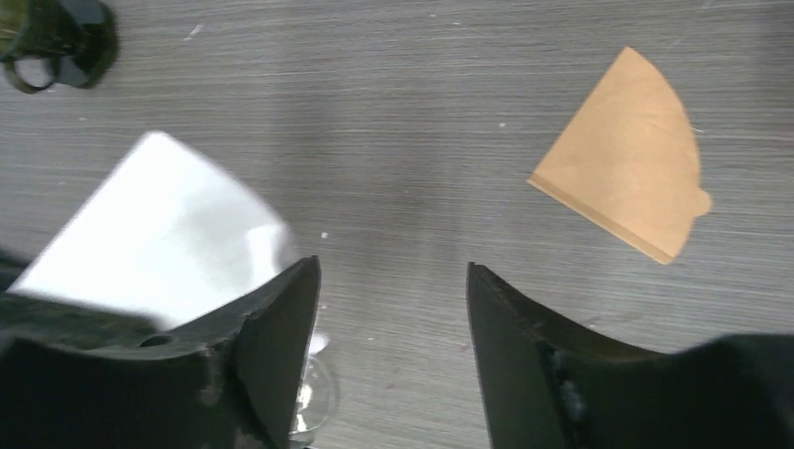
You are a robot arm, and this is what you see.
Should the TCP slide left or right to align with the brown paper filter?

Right

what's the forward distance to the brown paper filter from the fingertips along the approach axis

About 13.7 centimetres

